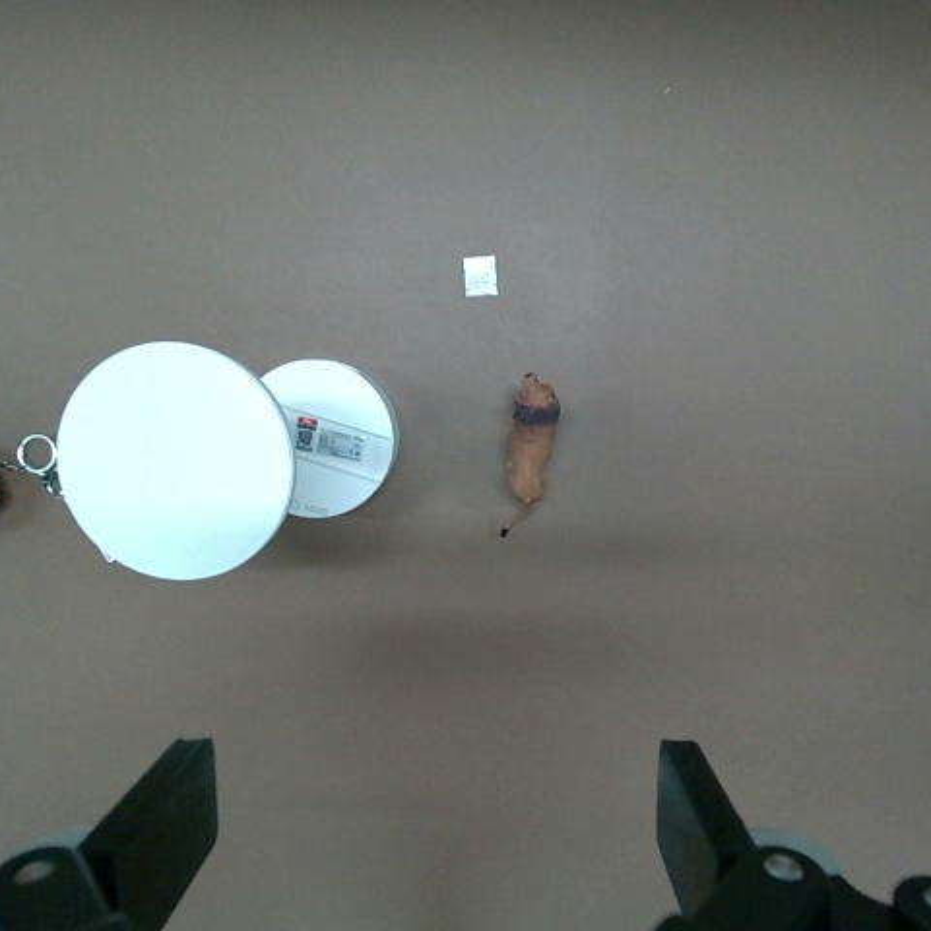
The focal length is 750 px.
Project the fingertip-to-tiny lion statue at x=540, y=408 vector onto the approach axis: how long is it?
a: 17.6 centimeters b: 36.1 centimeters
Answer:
b: 36.1 centimeters
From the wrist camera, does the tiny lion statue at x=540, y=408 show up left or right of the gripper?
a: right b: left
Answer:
a: right
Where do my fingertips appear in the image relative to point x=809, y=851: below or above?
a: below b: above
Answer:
b: above
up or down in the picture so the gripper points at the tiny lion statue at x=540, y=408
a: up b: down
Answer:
a: up
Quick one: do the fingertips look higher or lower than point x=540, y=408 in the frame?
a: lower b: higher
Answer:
a: lower
